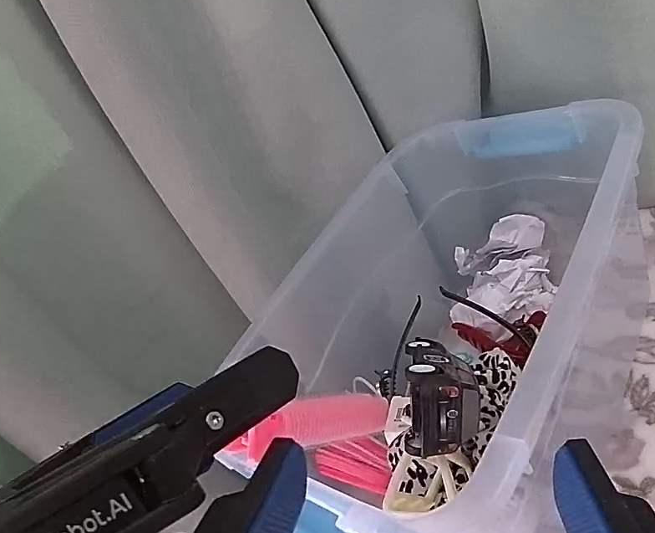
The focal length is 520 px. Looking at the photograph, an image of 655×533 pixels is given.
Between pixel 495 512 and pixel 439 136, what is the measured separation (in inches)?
12.42

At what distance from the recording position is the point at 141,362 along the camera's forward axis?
1.362 feet

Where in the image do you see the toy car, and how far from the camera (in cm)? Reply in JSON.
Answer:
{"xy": [437, 404], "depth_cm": 17.2}

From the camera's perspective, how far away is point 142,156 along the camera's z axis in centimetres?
33.3

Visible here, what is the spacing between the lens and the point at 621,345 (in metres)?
0.290

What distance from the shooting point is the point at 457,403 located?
0.566ft

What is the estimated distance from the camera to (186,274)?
41.9 cm

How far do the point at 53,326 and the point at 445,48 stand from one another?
0.371 metres

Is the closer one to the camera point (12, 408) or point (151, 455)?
point (151, 455)

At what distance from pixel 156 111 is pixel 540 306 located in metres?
0.312

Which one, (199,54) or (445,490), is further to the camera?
(199,54)

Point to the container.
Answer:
(591,325)

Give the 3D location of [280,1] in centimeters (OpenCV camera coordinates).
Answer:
(-4.3, -19.7, 34.6)

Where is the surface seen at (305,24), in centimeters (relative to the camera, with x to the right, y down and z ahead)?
(-2.3, -18.4, 36.2)

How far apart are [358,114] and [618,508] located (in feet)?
1.233

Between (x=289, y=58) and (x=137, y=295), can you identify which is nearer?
(x=289, y=58)

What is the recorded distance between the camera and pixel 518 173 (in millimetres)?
377

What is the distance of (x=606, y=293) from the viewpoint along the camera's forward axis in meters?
0.256

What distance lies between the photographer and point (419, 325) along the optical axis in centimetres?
42.0
